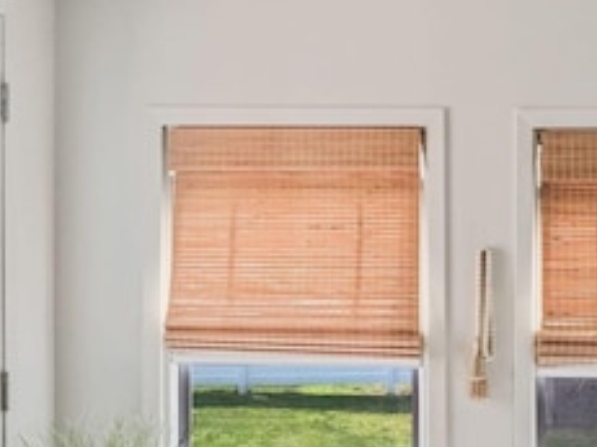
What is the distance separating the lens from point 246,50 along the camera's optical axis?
8.86ft

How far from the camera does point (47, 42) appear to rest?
2.74 meters

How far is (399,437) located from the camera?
253 cm

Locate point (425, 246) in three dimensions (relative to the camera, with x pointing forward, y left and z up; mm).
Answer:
(2528, -419, -80)

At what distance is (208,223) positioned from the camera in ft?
8.67

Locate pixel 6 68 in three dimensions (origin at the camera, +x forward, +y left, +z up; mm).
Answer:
(2447, 799, 414)

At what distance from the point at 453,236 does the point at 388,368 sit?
0.49 m

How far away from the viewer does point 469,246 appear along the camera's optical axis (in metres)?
2.49

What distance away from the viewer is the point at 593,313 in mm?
2390

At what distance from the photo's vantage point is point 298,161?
8.53 ft

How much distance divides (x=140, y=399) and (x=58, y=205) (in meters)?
0.69

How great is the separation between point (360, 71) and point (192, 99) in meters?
0.55

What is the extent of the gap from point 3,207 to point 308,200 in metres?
0.88

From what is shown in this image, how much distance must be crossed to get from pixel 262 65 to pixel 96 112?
56cm

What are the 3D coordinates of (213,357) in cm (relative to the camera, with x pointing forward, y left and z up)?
(258, 27, -45)

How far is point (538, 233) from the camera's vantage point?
2472 mm

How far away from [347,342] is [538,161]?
847mm

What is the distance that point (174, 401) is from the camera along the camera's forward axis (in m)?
2.63
